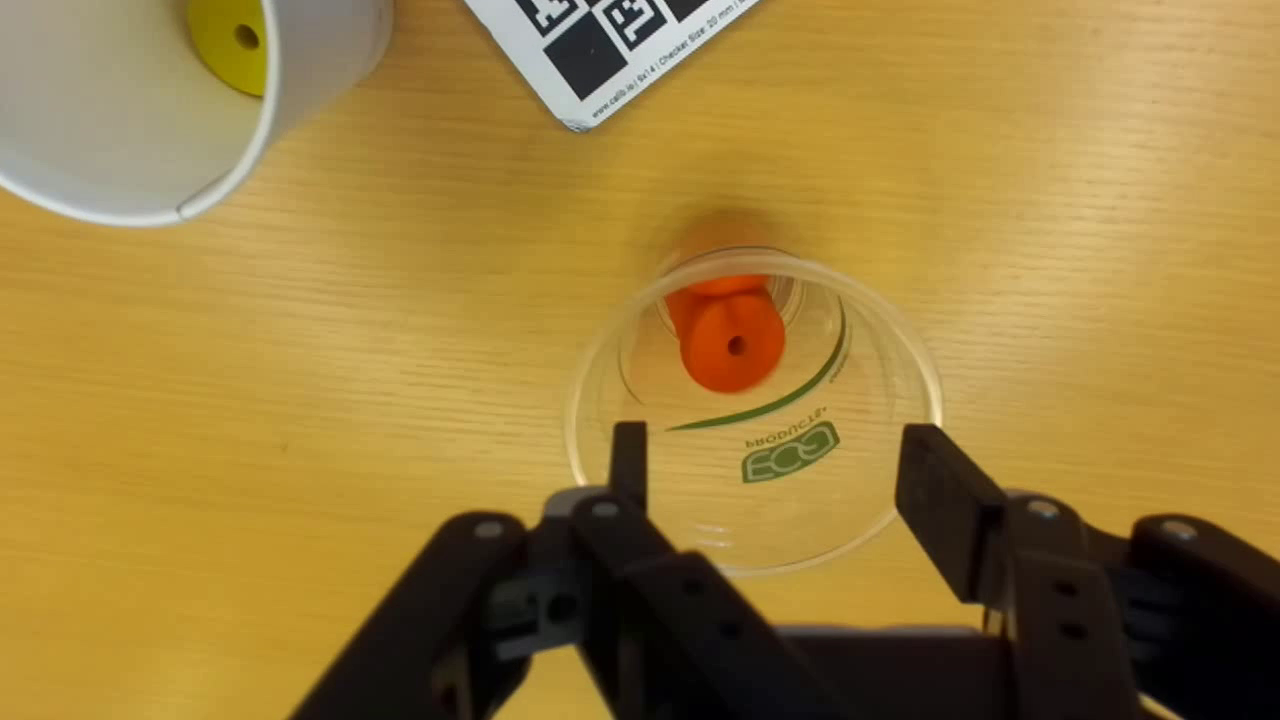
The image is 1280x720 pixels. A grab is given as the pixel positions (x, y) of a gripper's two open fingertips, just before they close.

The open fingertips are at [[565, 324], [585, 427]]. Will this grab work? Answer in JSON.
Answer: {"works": false, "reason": "finger_hits_object"}

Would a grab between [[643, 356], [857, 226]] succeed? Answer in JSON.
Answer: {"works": true}

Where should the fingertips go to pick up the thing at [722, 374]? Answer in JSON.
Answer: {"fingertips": [[649, 353], [783, 200]]}

